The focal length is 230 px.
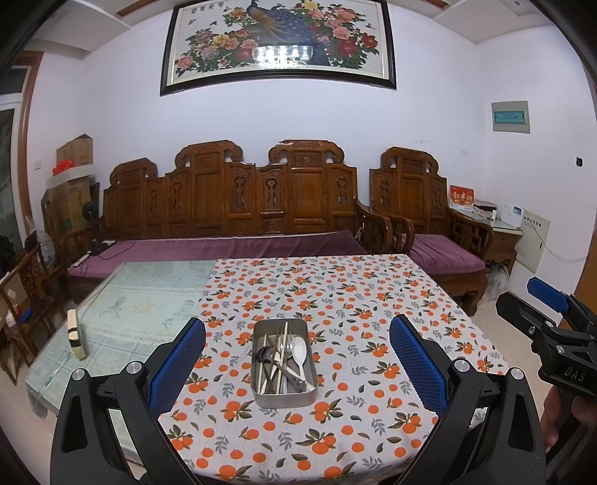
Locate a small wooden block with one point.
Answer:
(76,334)

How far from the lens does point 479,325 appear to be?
1153 mm

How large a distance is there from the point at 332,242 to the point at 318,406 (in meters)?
1.12

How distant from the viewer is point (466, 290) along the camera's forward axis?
44.65 inches

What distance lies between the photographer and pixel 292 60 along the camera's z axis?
3.970 ft

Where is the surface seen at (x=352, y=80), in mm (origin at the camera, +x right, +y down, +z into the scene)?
(397, -1259, 1281)

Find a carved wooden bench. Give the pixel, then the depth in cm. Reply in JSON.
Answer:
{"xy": [231, 208], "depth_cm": 152.1}

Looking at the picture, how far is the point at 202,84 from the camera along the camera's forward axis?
4.058 ft

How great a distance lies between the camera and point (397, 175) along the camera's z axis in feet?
4.99

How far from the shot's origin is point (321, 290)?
2.413ft

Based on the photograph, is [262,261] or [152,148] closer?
[262,261]

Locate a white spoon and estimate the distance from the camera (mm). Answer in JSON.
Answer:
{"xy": [299, 350], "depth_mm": 462}

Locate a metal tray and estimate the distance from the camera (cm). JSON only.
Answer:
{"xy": [261, 396], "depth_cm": 33.6}

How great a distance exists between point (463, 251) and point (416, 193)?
22.84 inches

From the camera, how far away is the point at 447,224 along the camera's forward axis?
5.081 ft

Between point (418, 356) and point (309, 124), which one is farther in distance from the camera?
point (309, 124)

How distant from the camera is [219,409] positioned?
34.3 cm

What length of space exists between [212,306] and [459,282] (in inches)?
50.97

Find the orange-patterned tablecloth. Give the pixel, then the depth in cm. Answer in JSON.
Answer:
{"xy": [335, 298], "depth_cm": 69.2}

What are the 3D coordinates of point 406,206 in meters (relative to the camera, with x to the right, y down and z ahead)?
(0.822, -0.362, 1.573)

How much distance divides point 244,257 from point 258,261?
31.2 centimetres

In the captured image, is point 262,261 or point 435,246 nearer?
point 262,261
